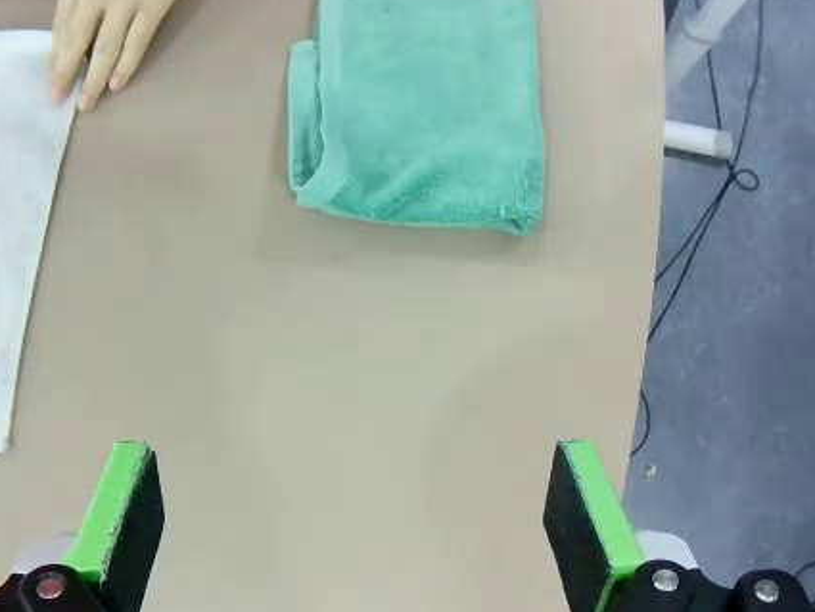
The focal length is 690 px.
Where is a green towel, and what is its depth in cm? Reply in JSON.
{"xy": [415, 83], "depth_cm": 47.3}
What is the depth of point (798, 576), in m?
1.206
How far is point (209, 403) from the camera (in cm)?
47.1
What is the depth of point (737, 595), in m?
0.087
